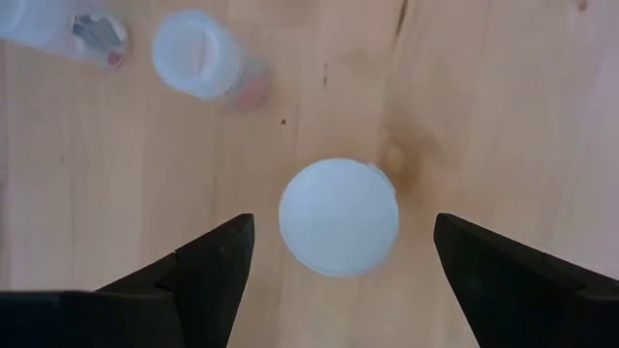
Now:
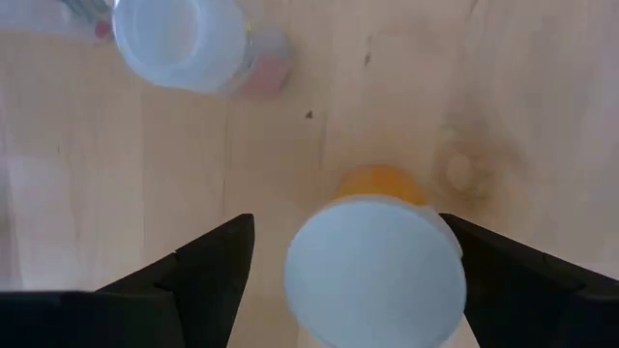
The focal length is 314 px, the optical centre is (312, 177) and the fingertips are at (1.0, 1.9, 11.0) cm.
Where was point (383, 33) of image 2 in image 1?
[333, 61]
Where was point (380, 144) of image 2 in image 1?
[337, 142]
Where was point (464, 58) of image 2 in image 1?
[392, 79]
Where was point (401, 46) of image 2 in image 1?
[348, 71]
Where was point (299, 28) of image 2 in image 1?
[274, 58]
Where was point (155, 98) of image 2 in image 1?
[159, 110]
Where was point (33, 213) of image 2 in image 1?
[28, 218]
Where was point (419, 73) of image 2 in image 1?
[362, 90]
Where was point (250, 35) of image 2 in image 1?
[243, 60]
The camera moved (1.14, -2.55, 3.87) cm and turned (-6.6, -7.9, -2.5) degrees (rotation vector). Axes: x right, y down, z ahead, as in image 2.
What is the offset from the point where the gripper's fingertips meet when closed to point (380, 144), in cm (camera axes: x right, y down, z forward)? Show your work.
Same point in image 1: (337, 142)
Lens distortion: small
Corrected for the turn = (337, 142) rotated by (6.6, 7.9, 2.5) degrees = (385, 106)
Shift in y = 106 − 144 = -38 px
Pixels from centre = 106 − 177 = -71 px
Depth = (focal length × move down − pixels from centre × move ahead) / shift = (314 × (-2.55) − (-71) × 3.87) / (-38) = (-800.7 − (-274.77)) / (-38) = -525.93 / (-38) = 13.8 cm
Right of the camera = (x − centre x) × depth / focal length = (380 − 312) × 13.8 / 314 = 3.0 cm
Down from the camera = (y − centre y) × depth / focal length = (144 − 177) × 13.8 / 314 = -1.5 cm
From the fingertips = (right, down, depth) − fingertips = (3.0, -1.5, 13.8) − (1.0, 1.9, 11.0) = (2.0, -3.4, 2.8) cm
If I closed now, would that point be between the fingertips? no
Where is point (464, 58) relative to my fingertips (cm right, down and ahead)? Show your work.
Same point in image 1: (392, 79)
Lens distortion: small
Corrected for the turn = (392, 79) rotated by (6.6, 7.9, 2.5) degrees = (451, 37)
Shift in y = 37 − 58 = -21 px
Pixels from centre = 37 − 177 = -140 px
Depth = (focal length × move down − pixels from centre × move ahead) / shift = (314 × (-2.55) − (-140) × 3.87) / (-21) = (-800.7 − (-541.8)) / (-21) = -258.9 / (-21) = 12.3 cm
Right of the camera = (x − centre x) × depth / focal length = (464 − 312) × 12.3 / 314 = 6.0 cm
Down from the camera = (y − centre y) × depth / focal length = (58 − 177) × 12.3 / 314 = -4.7 cm
From the fingertips = (right, down, depth) − fingertips = (6.0, -4.7, 12.3) − (1.0, 1.9, 11.0) = (5.0, -6.6, 1.3) cm
If I closed now, would that point be between the fingertips? no
